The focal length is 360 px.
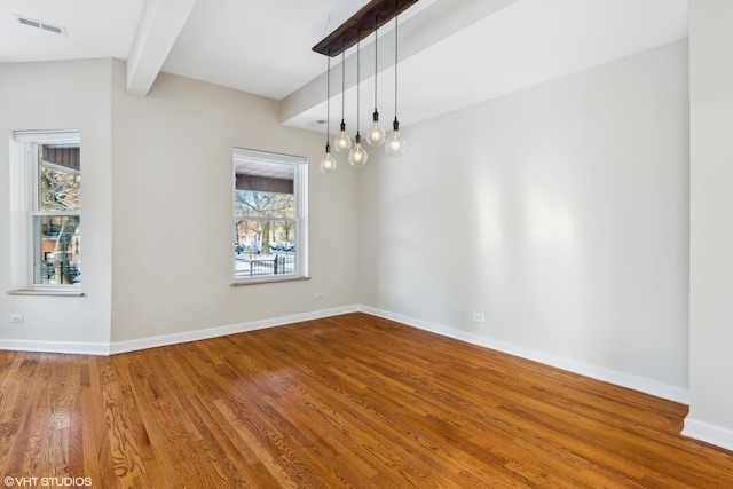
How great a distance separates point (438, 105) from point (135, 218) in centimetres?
366

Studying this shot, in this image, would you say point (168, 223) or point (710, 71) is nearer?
point (710, 71)

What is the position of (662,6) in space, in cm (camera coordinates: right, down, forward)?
(196, -158, 236)

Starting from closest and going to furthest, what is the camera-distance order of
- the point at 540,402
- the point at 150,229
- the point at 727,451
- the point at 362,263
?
the point at 727,451 < the point at 540,402 < the point at 150,229 < the point at 362,263

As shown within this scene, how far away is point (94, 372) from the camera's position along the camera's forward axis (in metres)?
3.31

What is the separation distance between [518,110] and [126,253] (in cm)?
448

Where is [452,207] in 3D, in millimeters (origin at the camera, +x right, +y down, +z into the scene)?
(1077, -457, 4438)

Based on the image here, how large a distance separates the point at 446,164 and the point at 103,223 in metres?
3.96

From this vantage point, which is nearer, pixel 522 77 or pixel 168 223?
pixel 522 77

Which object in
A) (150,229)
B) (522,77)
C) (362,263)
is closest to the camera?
(522,77)

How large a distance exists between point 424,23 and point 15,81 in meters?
4.23

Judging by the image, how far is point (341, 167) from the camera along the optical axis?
18.4ft

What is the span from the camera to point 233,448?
7.14ft

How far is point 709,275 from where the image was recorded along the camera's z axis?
2246 millimetres

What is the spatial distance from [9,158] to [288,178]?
9.88ft

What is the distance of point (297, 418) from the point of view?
2.53 metres

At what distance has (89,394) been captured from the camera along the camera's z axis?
2875 mm

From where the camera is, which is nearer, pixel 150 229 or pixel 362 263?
pixel 150 229

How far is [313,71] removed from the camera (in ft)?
13.3

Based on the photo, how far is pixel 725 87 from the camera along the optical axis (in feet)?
7.13

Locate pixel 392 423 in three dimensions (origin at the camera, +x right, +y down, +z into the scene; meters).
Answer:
(0.18, 1.24, 2.47)

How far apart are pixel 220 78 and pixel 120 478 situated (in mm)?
3999

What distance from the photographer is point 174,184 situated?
4.17m
